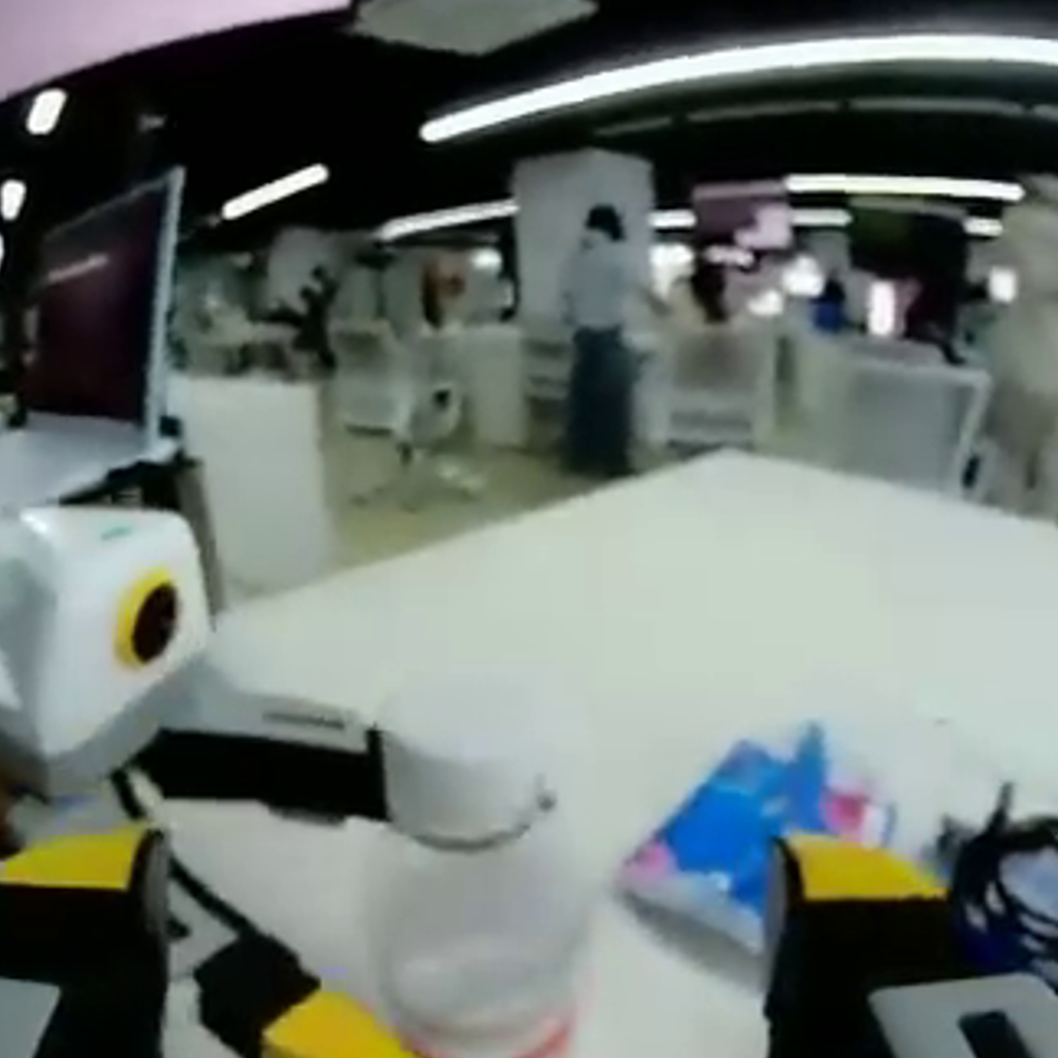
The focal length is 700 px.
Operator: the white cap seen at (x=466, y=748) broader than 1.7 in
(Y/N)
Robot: N.
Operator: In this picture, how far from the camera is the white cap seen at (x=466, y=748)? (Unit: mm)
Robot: 124
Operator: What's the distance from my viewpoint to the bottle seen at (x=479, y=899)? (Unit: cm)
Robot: 12.8
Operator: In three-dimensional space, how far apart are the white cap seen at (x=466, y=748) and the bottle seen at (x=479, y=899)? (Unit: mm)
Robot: 36
